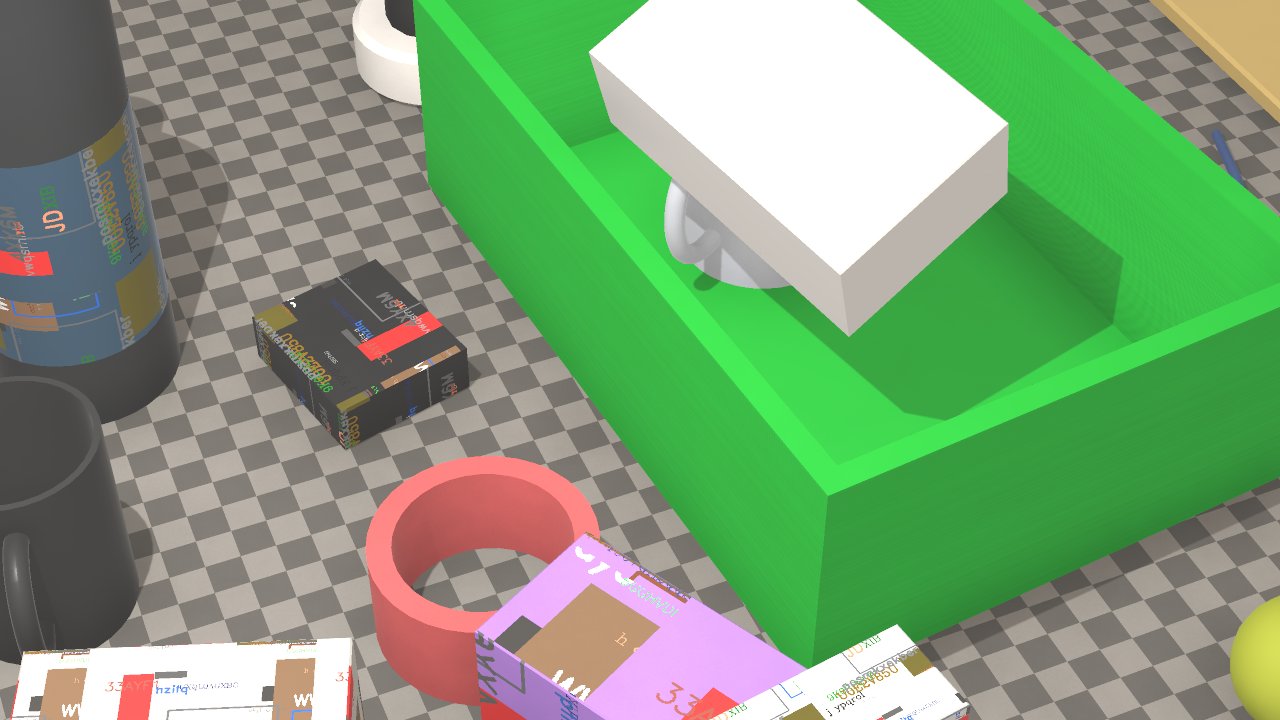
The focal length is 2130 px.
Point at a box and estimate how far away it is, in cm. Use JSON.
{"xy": [808, 138], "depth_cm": 90.9}
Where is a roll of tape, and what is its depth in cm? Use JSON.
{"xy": [446, 529], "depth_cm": 92.8}
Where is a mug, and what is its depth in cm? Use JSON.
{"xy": [58, 527], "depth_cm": 84.9}
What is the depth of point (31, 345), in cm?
96.1
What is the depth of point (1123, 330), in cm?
104.0
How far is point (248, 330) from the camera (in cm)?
104.6
